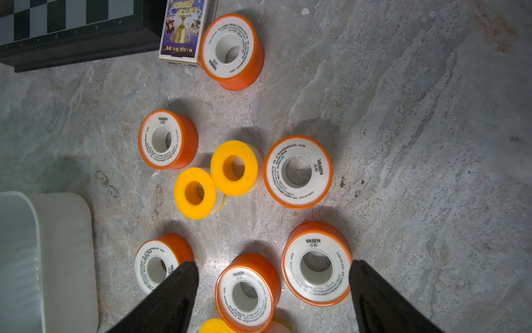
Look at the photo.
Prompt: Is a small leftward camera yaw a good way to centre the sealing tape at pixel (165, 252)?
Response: yes

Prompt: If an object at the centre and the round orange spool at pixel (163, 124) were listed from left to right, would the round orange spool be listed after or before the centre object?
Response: before

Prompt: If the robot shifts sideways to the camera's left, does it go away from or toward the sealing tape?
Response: toward

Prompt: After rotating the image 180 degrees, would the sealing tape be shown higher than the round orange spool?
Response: yes

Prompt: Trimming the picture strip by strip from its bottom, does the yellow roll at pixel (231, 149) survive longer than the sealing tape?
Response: yes

